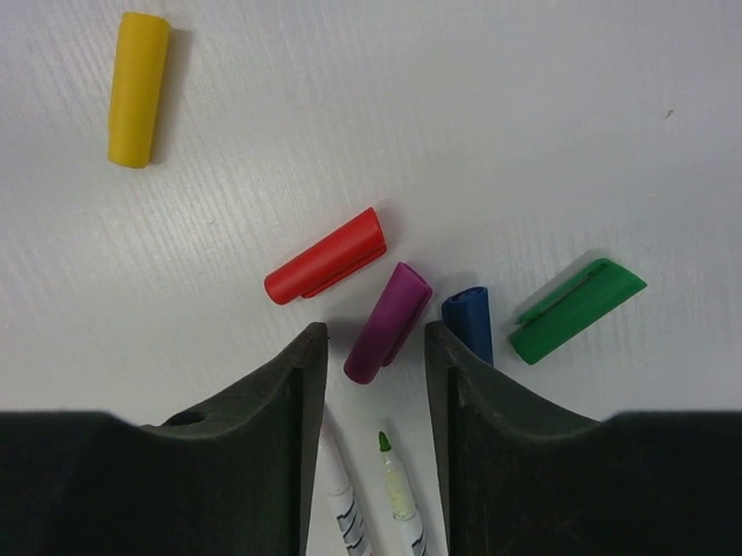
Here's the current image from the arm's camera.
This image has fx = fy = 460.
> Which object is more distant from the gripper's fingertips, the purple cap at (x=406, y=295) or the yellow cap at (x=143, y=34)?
the yellow cap
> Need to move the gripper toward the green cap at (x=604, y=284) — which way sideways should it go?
right
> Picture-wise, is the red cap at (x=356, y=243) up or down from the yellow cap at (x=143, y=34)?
down
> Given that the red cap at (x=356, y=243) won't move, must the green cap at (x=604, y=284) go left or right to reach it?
left
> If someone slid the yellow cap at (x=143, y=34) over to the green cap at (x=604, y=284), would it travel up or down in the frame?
down
